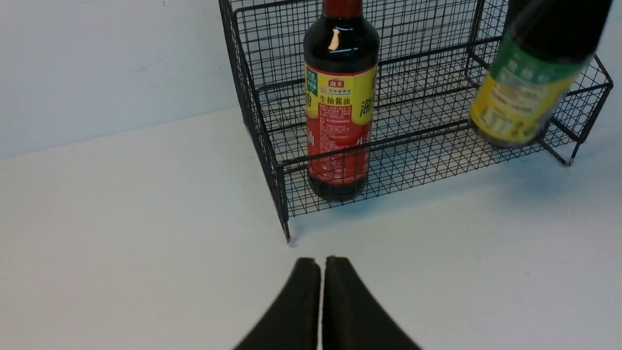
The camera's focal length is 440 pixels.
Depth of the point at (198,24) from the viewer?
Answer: 55.7 cm
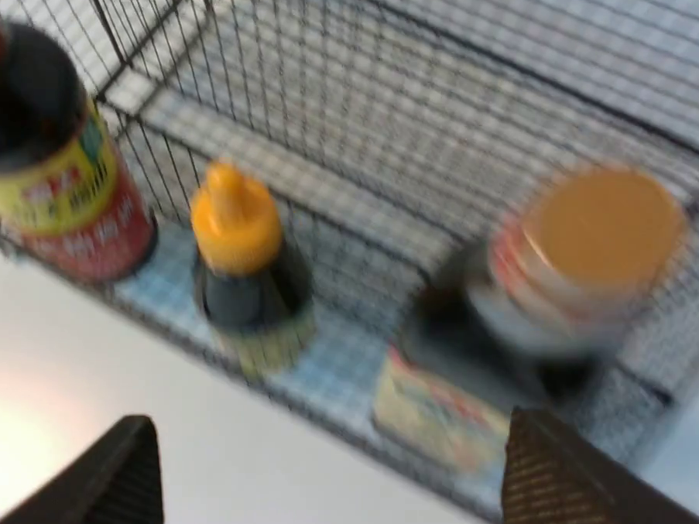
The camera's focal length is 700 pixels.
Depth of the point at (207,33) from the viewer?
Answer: 53.4 cm
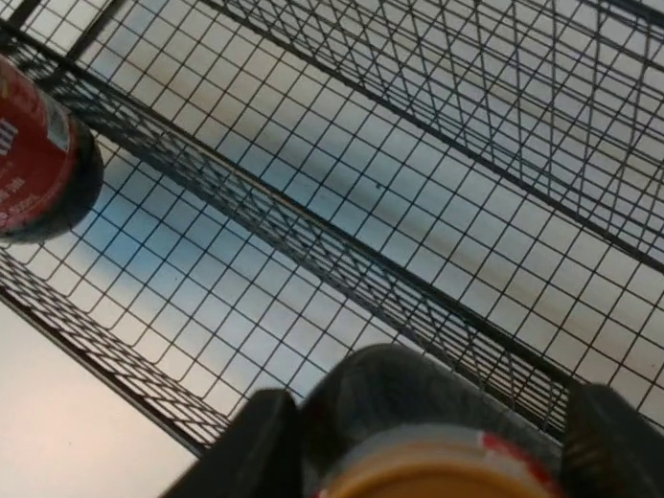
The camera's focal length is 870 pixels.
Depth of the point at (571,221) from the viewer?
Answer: 38.9 cm
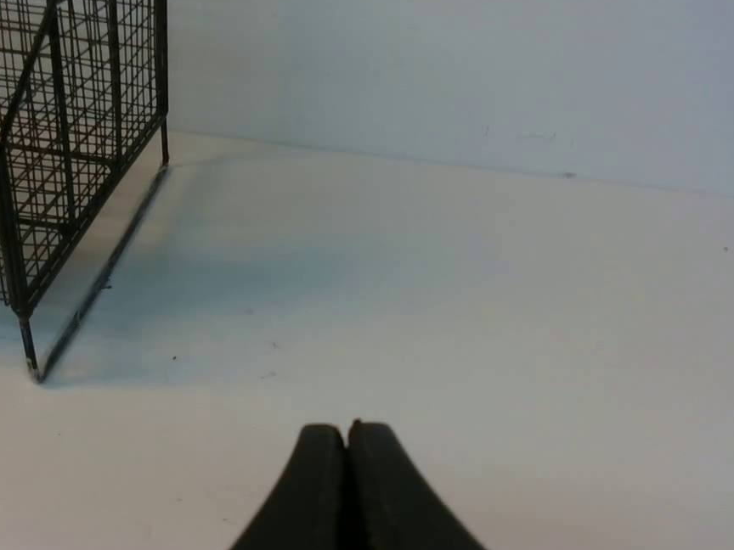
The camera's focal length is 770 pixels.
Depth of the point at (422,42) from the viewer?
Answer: 54.0 cm
